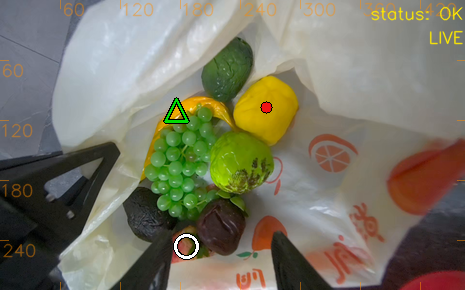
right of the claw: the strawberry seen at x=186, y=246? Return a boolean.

false

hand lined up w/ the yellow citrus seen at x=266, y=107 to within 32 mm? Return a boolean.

false

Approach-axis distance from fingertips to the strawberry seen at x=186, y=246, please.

about 57 mm

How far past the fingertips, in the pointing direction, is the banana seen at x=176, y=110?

about 155 mm

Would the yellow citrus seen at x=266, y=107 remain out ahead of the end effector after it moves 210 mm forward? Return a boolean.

false

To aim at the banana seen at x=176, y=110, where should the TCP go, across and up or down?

left 60 mm and up 28 mm

